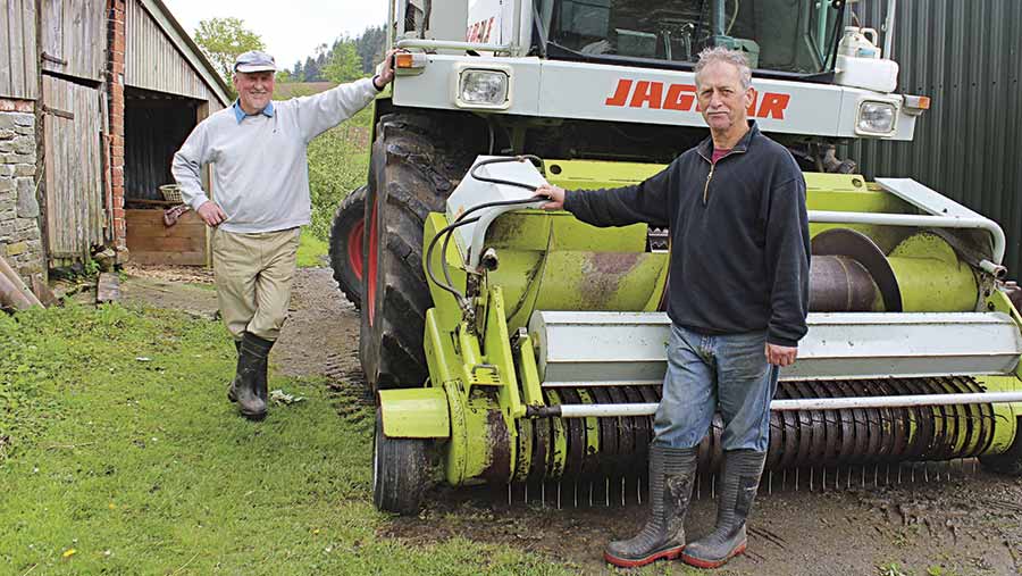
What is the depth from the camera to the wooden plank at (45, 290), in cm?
765.6
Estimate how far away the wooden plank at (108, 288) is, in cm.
843.8
